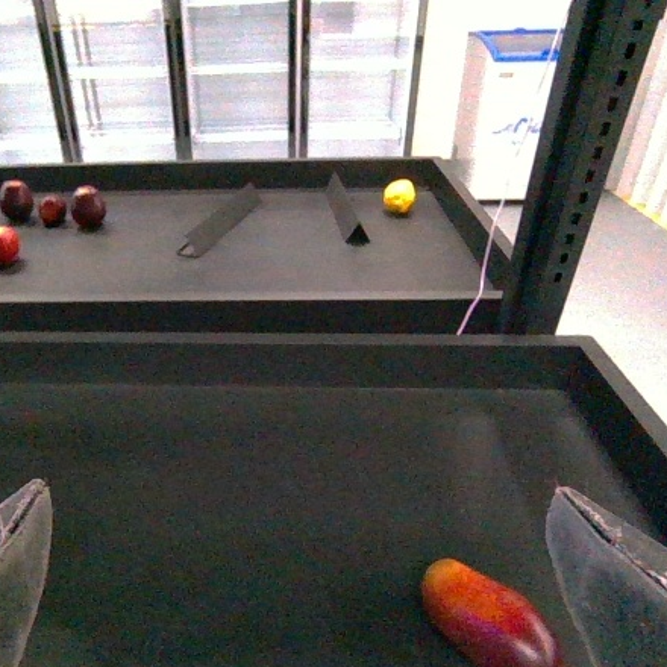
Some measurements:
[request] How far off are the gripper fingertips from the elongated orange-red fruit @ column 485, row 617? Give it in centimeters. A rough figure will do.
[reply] 45 centimeters
